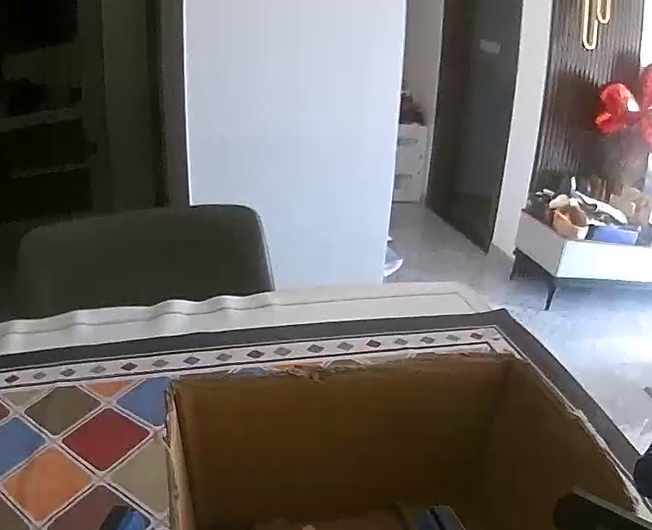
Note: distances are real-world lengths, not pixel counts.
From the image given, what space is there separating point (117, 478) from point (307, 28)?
1.228m

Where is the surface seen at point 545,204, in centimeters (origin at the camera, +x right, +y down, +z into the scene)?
(108.9, -34.4, 239.8)

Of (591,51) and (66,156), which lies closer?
(591,51)

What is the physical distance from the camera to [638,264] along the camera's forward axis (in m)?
2.409

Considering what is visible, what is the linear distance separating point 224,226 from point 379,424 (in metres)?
0.473

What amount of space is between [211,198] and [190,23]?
0.494 metres

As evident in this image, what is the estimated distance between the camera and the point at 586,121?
2423 mm

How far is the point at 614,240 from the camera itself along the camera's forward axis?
2.278m

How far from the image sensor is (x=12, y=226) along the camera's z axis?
114.81 inches

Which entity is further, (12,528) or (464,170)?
(464,170)

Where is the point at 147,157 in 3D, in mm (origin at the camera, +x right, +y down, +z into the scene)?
(-511, -335, 1426)

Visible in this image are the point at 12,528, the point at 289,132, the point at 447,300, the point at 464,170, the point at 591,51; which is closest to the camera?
the point at 12,528

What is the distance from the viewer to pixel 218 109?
4.285 feet

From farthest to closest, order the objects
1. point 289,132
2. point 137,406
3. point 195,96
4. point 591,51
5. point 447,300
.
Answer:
1. point 591,51
2. point 289,132
3. point 195,96
4. point 447,300
5. point 137,406

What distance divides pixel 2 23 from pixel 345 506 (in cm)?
350.5

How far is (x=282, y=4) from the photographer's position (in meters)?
1.237

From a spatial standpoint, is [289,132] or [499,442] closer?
[499,442]

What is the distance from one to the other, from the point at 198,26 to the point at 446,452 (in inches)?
47.67

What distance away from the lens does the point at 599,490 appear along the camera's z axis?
0.240 metres

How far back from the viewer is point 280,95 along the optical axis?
1.338 metres

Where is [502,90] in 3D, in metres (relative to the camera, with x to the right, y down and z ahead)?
(1.037, -1.068, 2.791)

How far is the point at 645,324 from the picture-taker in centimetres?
239.3

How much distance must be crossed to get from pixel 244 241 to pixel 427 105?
318.3 cm
